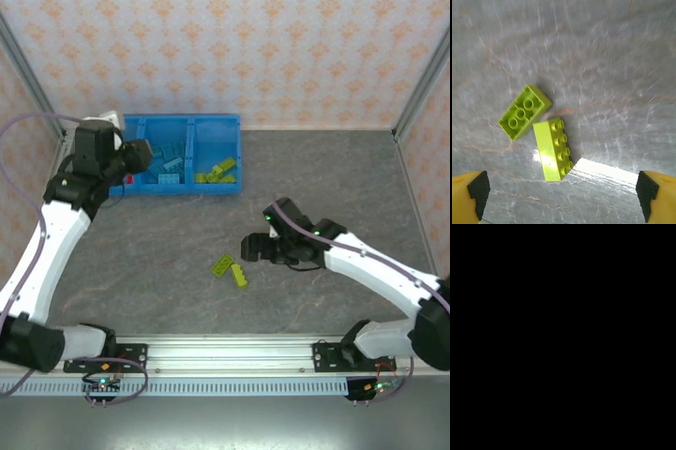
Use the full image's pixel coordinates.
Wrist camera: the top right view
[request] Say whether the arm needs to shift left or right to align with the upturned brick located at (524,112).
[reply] left
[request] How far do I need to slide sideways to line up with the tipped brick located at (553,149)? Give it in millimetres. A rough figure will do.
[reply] left by 9
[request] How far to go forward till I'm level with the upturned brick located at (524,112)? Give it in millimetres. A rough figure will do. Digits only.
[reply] 120
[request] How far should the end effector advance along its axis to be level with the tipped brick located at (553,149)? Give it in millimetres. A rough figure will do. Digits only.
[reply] 83
